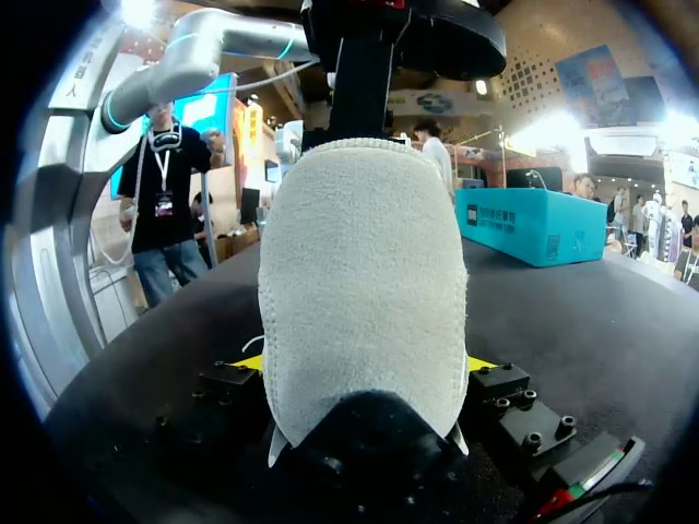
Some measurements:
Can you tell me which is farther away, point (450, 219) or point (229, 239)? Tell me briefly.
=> That's point (229, 239).
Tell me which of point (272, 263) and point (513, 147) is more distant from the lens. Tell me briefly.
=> That would be point (513, 147).
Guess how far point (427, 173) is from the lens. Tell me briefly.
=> The camera is 2.5 inches from point (427, 173).
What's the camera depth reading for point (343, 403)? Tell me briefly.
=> It's about 2.0 inches away.
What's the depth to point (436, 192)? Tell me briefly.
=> The camera is 2.5 inches from point (436, 192).
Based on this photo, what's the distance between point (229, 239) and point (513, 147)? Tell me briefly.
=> My estimate is 253.4 inches.
